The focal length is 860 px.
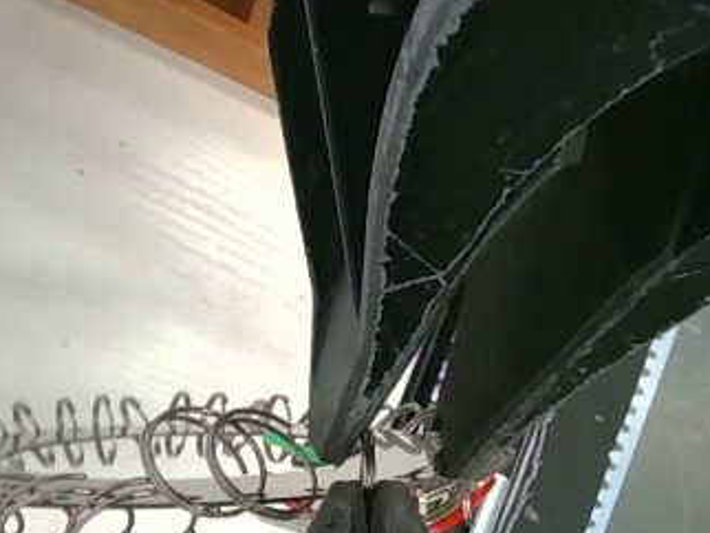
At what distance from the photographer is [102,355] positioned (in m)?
0.36

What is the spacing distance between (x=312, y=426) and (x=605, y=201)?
2.38 inches

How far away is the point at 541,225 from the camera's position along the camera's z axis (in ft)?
0.44

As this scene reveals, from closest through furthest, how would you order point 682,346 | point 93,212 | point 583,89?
1. point 583,89
2. point 93,212
3. point 682,346

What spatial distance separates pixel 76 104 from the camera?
14.06 inches

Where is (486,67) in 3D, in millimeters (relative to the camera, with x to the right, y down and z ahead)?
(10, -15, 67)

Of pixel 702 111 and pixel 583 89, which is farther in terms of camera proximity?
pixel 702 111

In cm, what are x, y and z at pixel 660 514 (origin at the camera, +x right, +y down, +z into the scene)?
(17.0, 13.7, 46.0)

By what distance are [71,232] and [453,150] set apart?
11.85 inches

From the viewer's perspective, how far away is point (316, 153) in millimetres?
139

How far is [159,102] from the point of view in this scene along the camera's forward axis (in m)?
0.37

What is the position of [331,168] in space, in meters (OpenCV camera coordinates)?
(-0.003, -0.014, 0.128)

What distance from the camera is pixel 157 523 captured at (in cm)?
36.5

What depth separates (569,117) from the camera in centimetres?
7.3

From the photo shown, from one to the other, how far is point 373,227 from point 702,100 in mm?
43

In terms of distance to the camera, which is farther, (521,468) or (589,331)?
(521,468)

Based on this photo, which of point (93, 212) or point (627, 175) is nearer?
point (627, 175)

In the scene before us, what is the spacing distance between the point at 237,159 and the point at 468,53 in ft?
1.06

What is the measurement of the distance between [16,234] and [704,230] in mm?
305

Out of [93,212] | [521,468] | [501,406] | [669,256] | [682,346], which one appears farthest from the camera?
[682,346]

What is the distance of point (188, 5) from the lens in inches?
12.84

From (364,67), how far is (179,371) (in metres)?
0.27

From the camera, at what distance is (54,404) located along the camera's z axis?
35.1 cm
